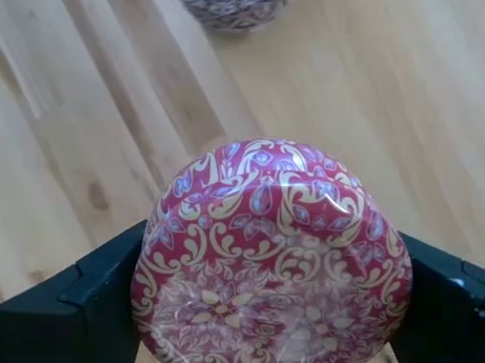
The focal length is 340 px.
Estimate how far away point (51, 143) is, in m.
0.374
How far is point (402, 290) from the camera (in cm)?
7.3
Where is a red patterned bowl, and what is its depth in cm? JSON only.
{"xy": [271, 251], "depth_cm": 6.9}
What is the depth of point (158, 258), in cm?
7.1
